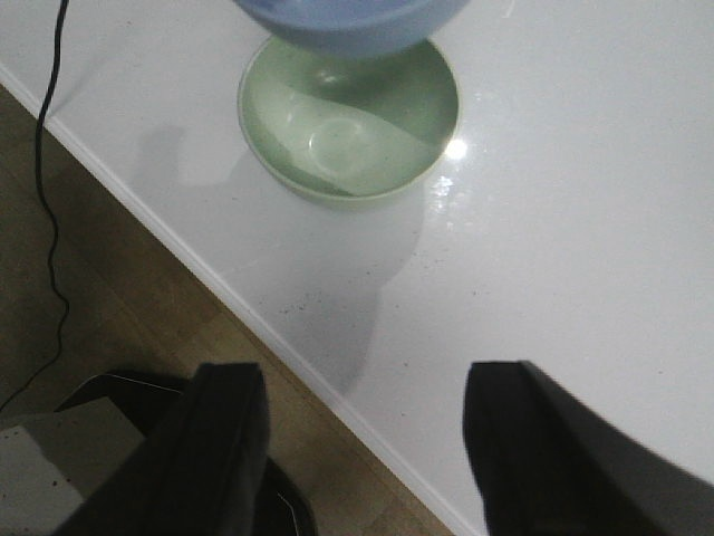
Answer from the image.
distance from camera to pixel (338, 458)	105.5 cm
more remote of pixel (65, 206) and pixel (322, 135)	pixel (65, 206)
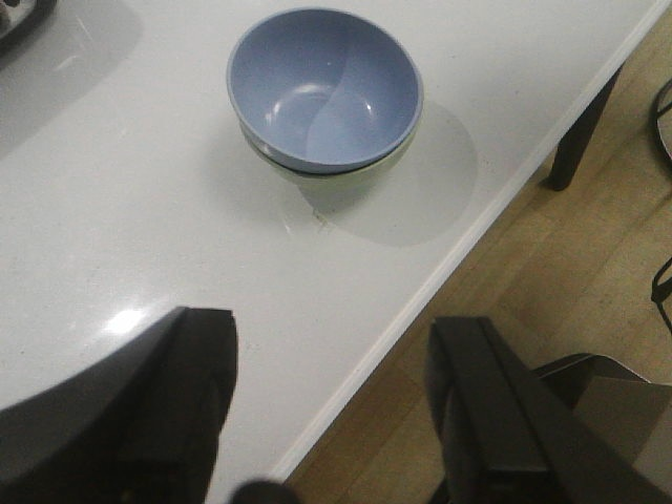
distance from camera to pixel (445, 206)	38.2 cm
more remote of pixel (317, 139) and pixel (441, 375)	pixel (317, 139)
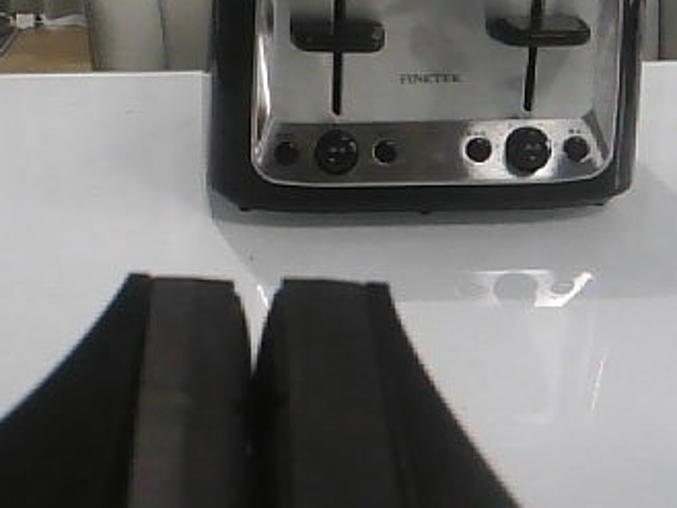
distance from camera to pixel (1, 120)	77.3 cm
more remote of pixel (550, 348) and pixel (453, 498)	pixel (550, 348)
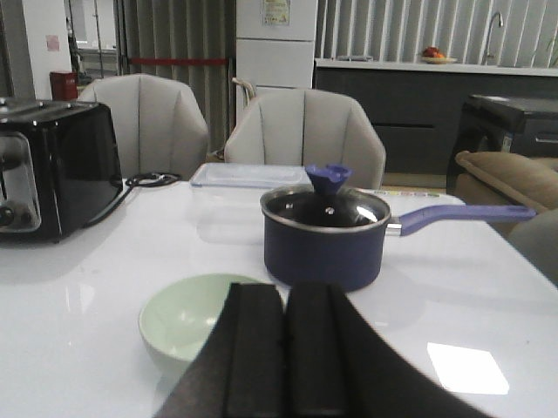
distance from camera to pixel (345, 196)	56.7 cm
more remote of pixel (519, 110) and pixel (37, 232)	pixel (519, 110)
